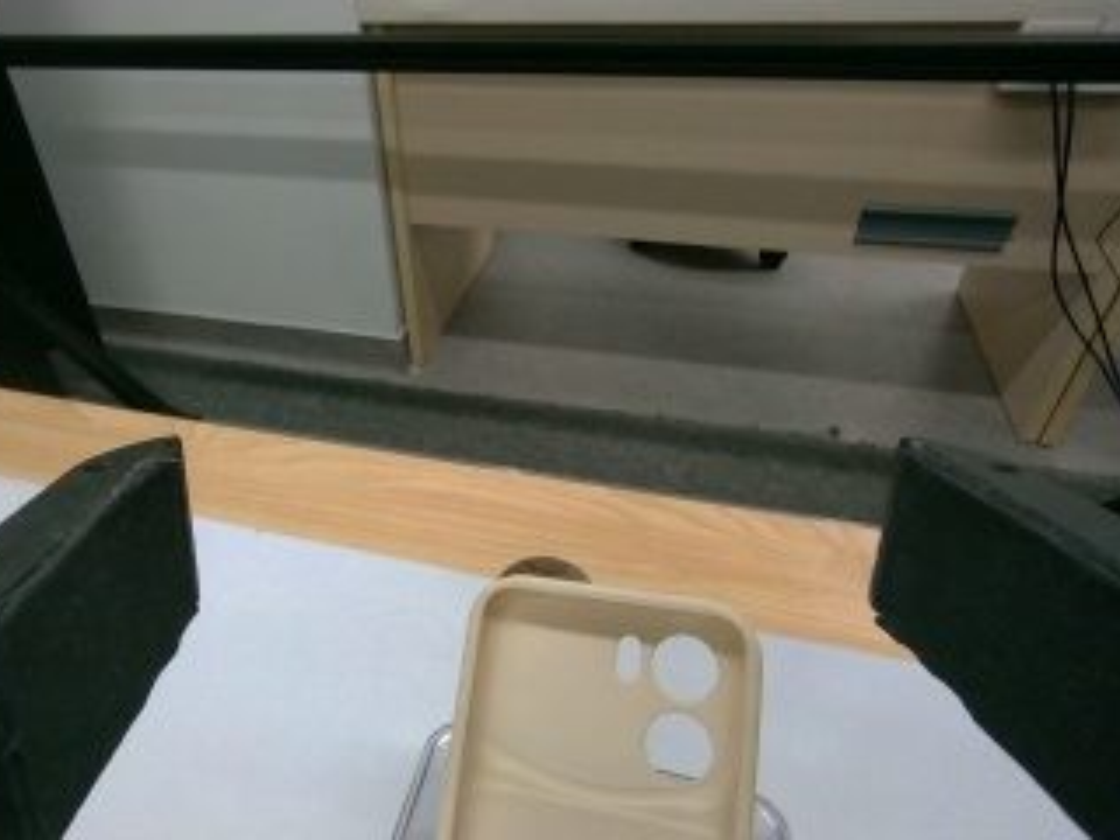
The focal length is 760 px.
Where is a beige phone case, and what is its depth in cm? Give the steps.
Location: (607, 719)
Endpoints: (460, 708), (757, 708)
Size in pixels = 757 - 460 = 297 px
Physical size ≈ 8.1 cm
Distance = focal length * physical size / size in pixels = 760 * 8.1 / 297 = 20.7 cm
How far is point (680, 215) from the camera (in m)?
1.301
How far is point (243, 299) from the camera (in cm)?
167.9
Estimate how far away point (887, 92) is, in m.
1.085
